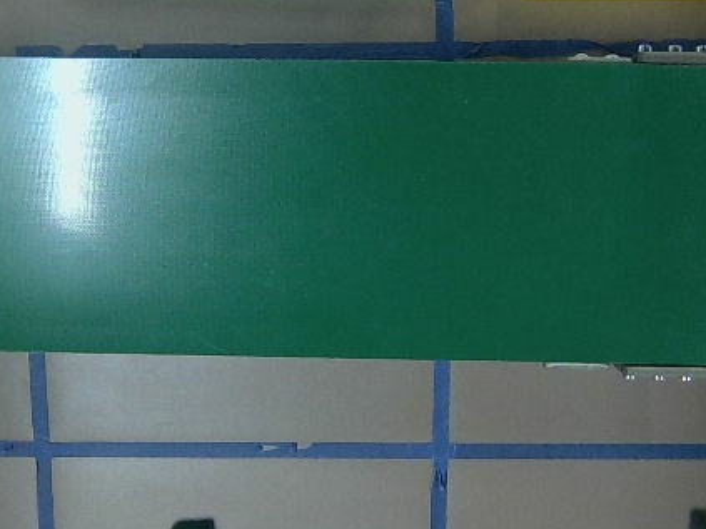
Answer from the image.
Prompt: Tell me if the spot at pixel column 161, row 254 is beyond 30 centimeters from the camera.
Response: yes

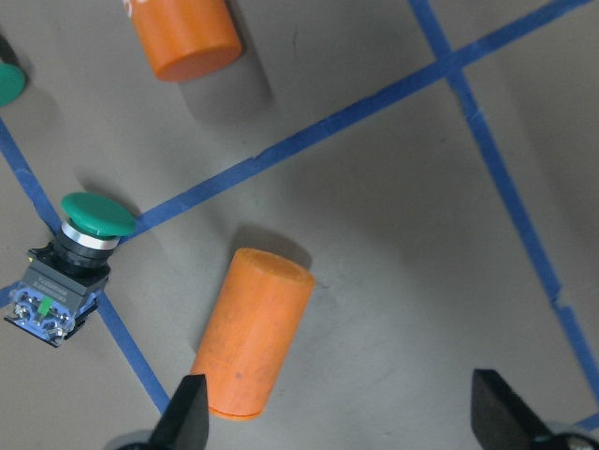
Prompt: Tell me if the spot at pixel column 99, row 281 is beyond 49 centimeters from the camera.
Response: no

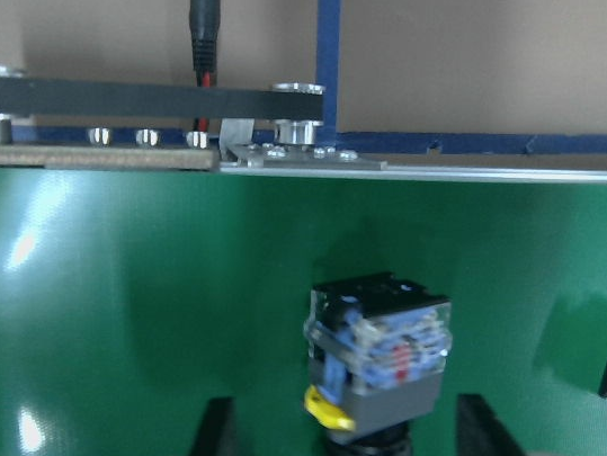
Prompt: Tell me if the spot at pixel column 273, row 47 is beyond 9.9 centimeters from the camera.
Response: yes

